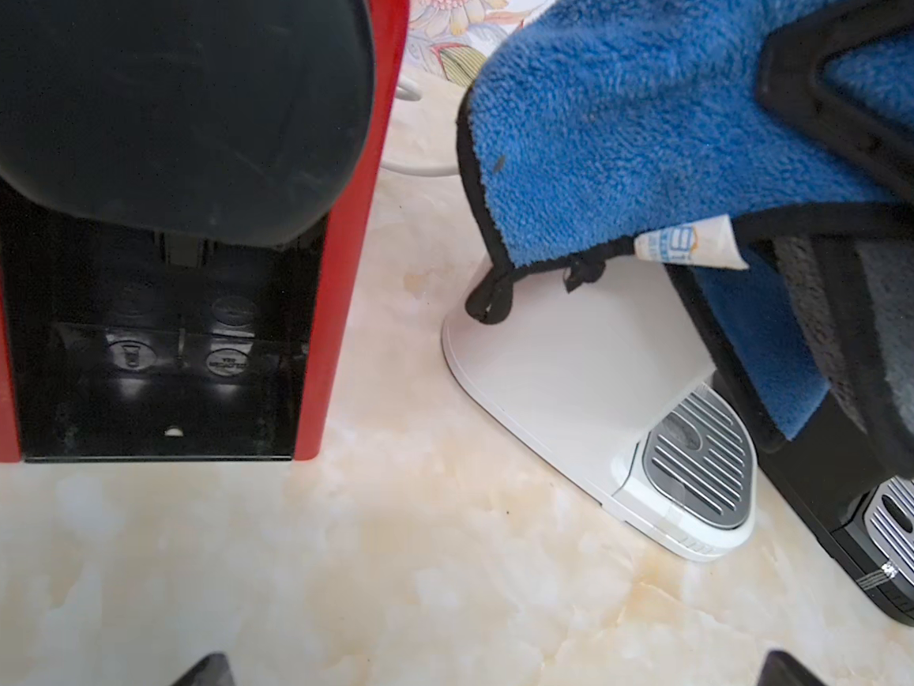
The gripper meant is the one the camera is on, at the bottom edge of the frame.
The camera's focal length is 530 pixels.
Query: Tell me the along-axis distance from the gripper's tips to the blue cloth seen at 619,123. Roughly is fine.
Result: 10 cm
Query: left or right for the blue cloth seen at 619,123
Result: Right
